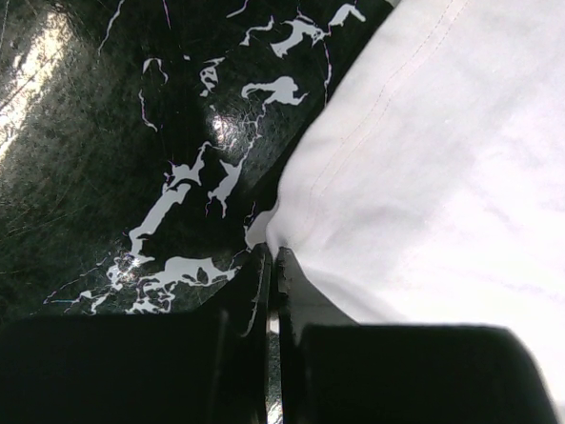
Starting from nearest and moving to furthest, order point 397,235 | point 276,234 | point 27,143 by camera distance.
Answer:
point 27,143, point 276,234, point 397,235

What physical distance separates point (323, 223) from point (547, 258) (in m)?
0.155

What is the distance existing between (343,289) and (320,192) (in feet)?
0.172

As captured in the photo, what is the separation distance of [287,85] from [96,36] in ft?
0.203

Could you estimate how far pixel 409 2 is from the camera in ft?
0.440

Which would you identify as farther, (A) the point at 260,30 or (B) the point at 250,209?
(B) the point at 250,209

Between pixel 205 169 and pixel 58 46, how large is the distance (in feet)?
0.187

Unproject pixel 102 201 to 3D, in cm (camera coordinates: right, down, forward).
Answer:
(-6.2, -0.4, 12.7)

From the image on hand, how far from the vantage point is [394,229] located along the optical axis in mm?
174

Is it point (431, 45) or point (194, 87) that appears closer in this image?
point (194, 87)

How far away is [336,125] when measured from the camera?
0.475 ft

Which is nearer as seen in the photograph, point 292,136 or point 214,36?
point 214,36

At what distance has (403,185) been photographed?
16.6cm

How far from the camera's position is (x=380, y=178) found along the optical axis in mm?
161

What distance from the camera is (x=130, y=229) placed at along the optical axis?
0.134m

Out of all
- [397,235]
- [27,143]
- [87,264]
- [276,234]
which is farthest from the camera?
[397,235]

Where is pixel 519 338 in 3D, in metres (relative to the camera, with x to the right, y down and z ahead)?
(0.021, 0.011, 0.033)

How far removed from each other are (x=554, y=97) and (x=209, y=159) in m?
0.164

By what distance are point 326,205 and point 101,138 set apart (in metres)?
0.089

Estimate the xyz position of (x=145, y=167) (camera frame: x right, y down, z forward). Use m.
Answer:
(-0.047, -0.015, 0.127)

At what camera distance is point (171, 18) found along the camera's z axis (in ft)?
0.370

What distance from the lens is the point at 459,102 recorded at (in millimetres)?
158

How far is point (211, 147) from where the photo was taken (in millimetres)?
132
